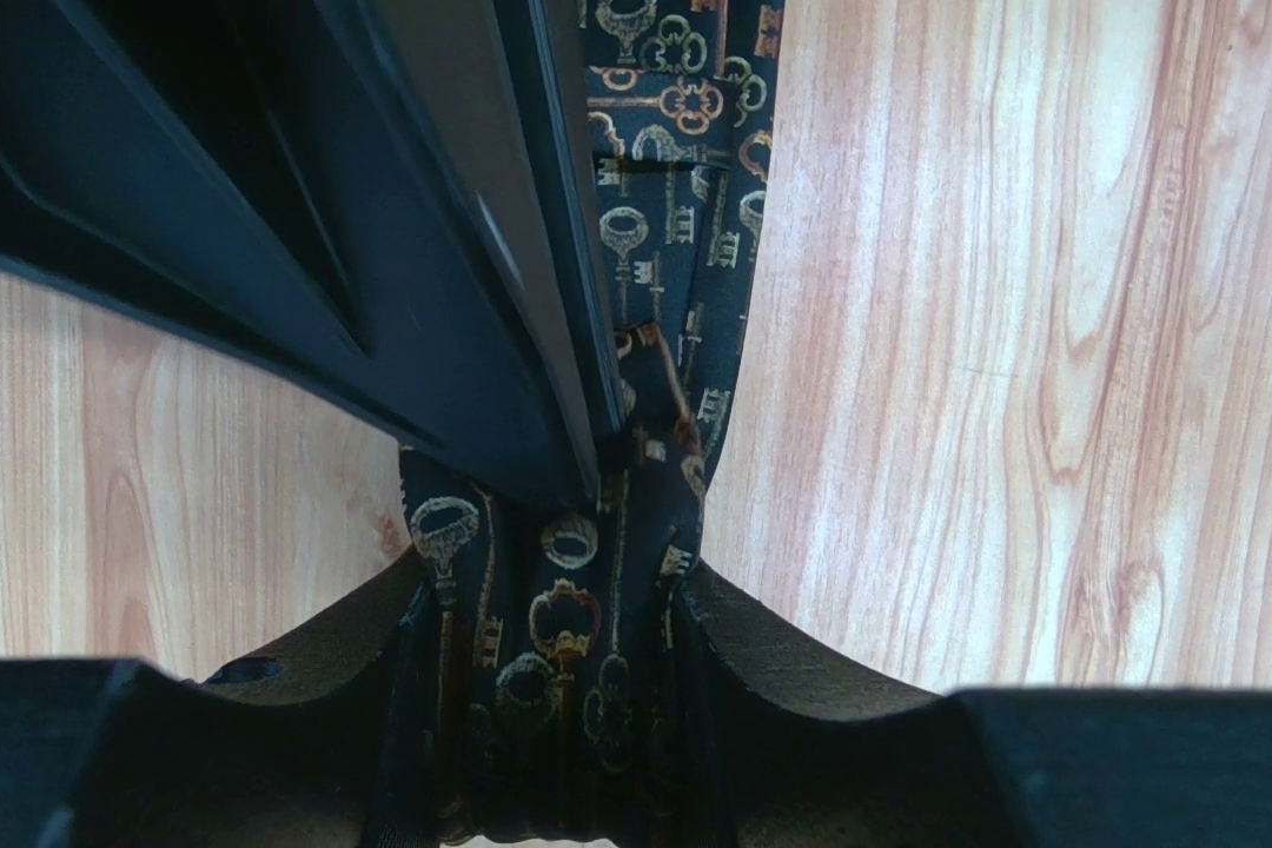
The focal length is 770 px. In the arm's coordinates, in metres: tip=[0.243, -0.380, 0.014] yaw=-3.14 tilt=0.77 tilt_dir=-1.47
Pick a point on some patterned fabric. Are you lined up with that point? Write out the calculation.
Patterned fabric: pixel (544, 681)
Where the gripper would land if lowered straight down: (554, 529)
Error right in the image ≈ 0.003 m
Error up in the image ≈ -0.011 m
Image right, in the arm's axes = (cos(yaw), sin(yaw)) = (cos(-3.14), sin(-3.14)) = (-1.000, -0.002)
Image up, in the arm's axes = (-sin(yaw), cos(yaw)) = (0.002, -1.000)
Move = error right × image right + error up × image up = 0.003 × (-1.000, -0.002) + (-0.011) × (0.002, -1.000) = (-0.003, 0.011) m
Goal = tip + move = (0.243, -0.380) + (-0.003, 0.011) = (0.240, -0.369) m
Distance to move = √((-0.003)² + 0.011²) = 0.011 m
Lined up (within 0.02 m)? 0.011 < 0.02, so yes
